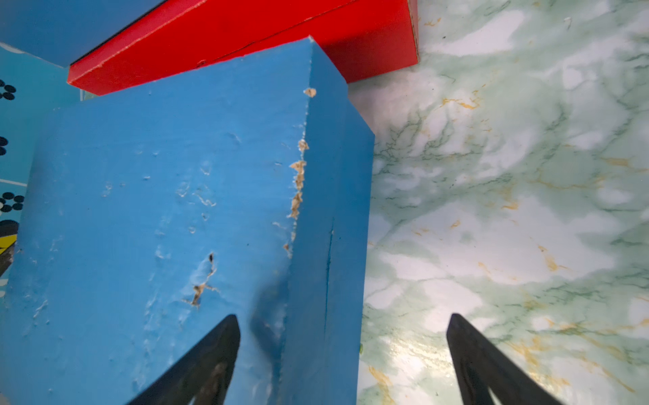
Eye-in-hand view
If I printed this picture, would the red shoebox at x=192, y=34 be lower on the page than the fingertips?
no
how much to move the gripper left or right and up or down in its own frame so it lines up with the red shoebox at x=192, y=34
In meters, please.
0.115 meters to the left, then 0.116 meters up
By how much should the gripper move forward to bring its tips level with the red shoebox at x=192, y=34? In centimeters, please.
about 14.9 centimeters
